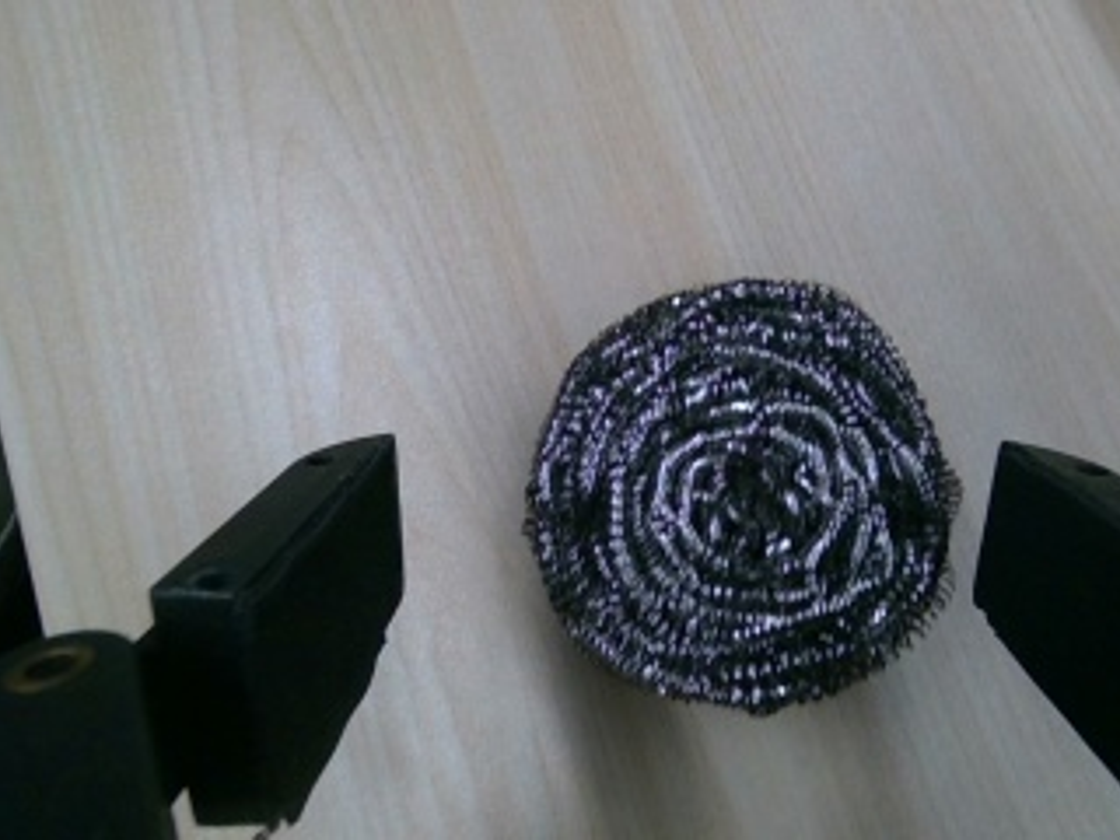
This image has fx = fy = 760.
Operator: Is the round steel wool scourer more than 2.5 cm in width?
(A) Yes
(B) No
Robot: A
